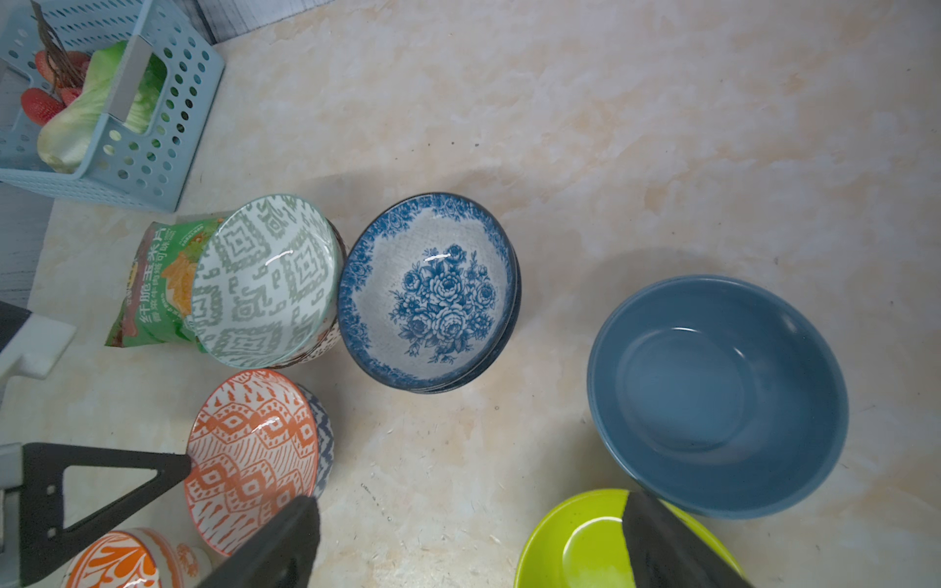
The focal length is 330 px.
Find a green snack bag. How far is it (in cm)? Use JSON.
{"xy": [153, 285], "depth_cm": 30.0}
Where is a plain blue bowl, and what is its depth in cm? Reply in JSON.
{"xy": [717, 395], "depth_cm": 19.9}
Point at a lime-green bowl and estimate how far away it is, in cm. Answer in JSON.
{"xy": [584, 545], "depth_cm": 19.9}
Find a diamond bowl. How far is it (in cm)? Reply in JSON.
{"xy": [252, 458], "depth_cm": 24.4}
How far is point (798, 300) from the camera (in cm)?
20.3
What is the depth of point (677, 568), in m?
0.070
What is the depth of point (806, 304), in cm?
20.1
